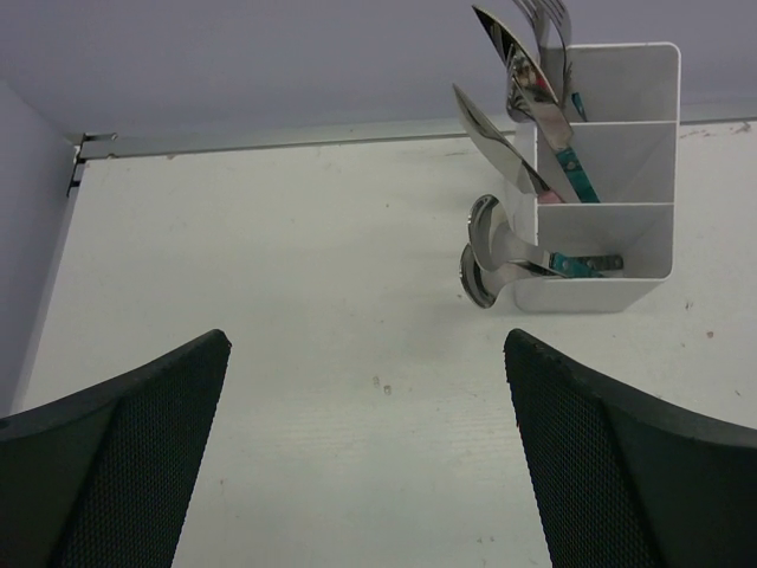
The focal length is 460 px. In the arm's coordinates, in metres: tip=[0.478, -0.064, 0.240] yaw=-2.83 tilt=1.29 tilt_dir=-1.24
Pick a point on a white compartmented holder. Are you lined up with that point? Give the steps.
White compartmented holder: at (627, 83)
Going straight down, the gripper lands at: (393, 447)
Offset right in the picture ≈ 0.178 m
Offset up in the picture ≈ 0.232 m
Picture right, in the arm's axes = (cos(yaw), sin(yaw)) = (cos(-2.83), sin(-2.83)) = (-0.952, -0.307)
Picture up, in the arm's axes = (-sin(yaw), cos(yaw)) = (0.307, -0.952)
Move = offset right × picture right + offset up × picture up = 0.178 × (-0.952, -0.307) + 0.232 × (0.307, -0.952) = (-0.098, -0.276) m
New position = tip + move = (0.478, -0.064) + (-0.098, -0.276) = (0.380, -0.340) m
Distance to move = √((-0.098)² + (-0.276)²) = 0.293 m
Lined up (within 0.02 m)? 0.293 ≥ 0.02, so no
